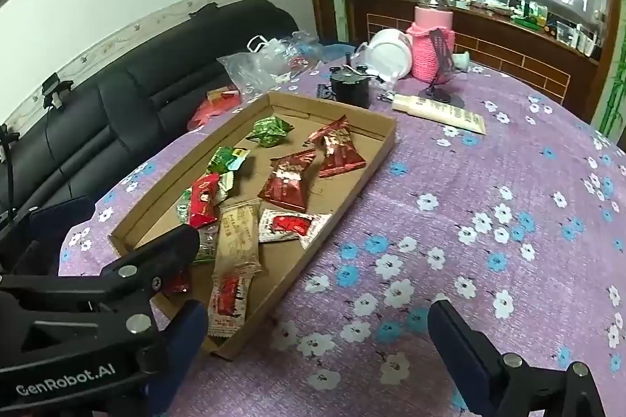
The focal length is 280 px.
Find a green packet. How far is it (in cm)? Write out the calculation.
Location: (269, 130)
Edges: (262, 146), (278, 117)
Size in pixels = sqrt((278 - 262)**2 + (146 - 117)**2) = 33 px
Real size ~ 4.1 cm
Distance = focal length * real size / size in pixels = 280 * 4.1 / 33 = 34.8 cm
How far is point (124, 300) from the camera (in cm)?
7.1
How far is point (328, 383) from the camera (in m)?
0.177
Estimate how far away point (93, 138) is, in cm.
78.9
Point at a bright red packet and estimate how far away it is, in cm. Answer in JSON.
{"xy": [202, 214], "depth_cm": 25.2}
